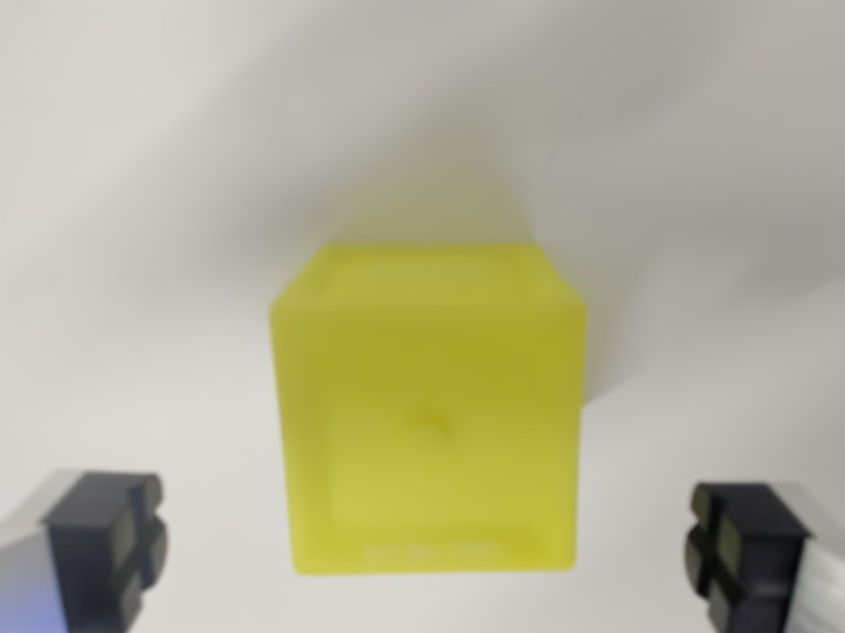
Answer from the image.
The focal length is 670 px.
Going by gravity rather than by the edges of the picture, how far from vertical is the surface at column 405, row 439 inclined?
roughly 89 degrees
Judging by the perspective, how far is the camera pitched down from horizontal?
roughly 74 degrees
